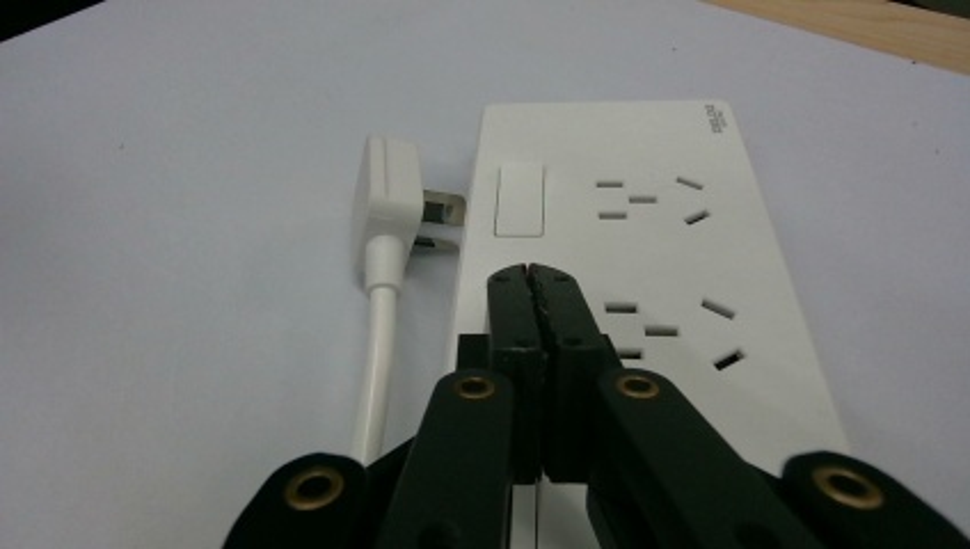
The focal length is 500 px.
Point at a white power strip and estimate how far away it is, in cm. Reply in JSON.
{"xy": [614, 200], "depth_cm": 14.6}
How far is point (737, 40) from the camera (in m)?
0.235
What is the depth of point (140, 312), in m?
0.168
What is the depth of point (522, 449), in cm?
7.8
